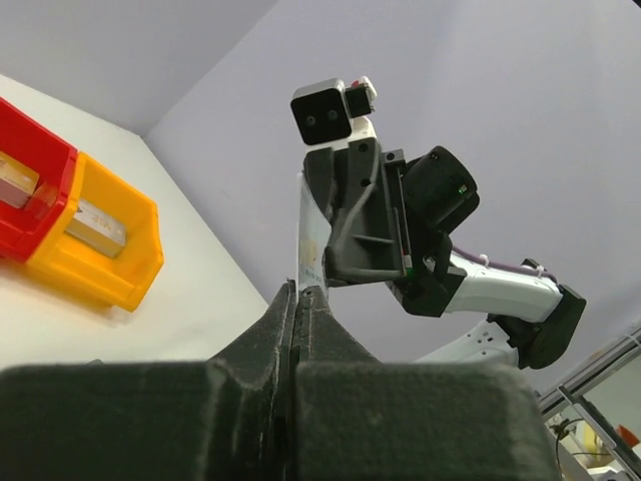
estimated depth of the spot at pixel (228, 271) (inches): 32.6
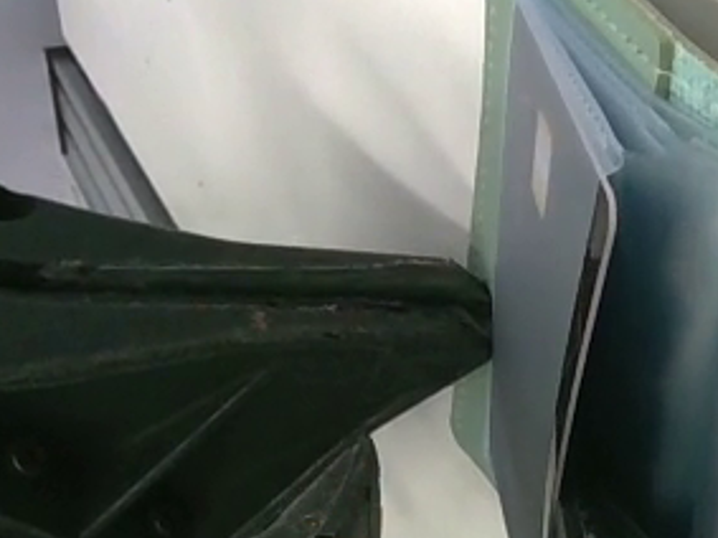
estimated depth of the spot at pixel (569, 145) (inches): 5.0
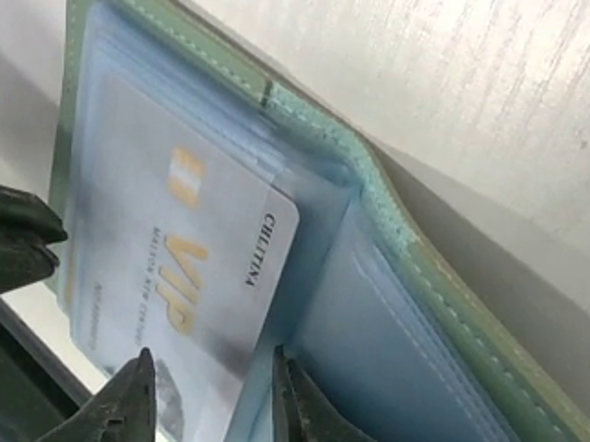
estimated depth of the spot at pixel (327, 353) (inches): 5.2
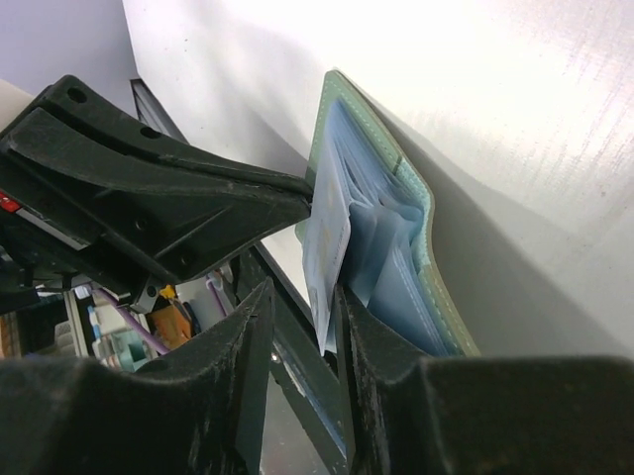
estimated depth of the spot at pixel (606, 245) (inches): 3.5
